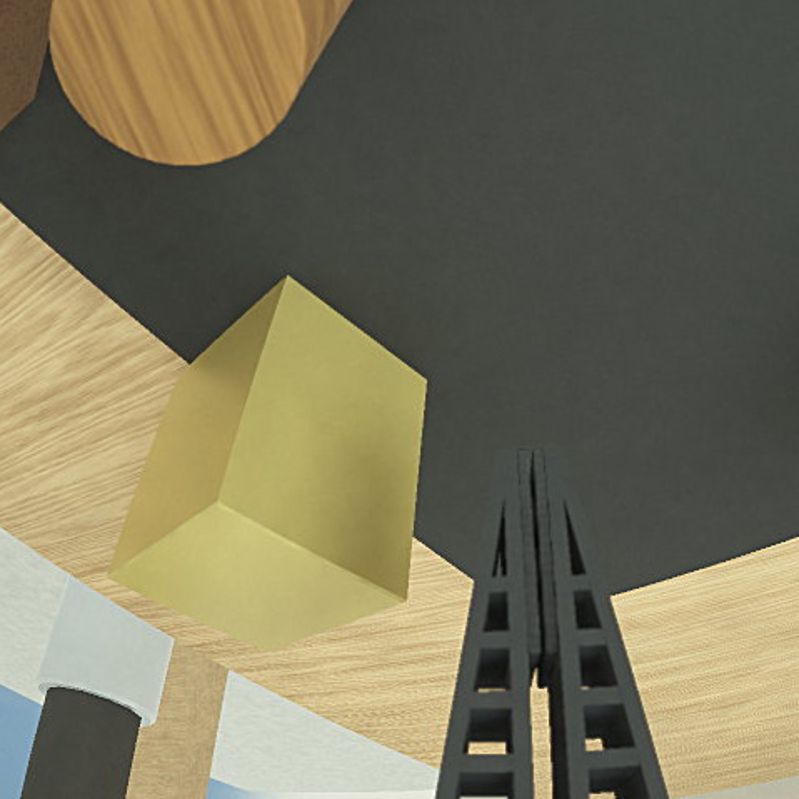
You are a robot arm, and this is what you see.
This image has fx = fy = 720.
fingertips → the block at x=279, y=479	53 millimetres
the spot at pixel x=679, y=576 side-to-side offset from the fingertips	Right by 78 millimetres
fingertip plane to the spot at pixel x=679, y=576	64 millimetres
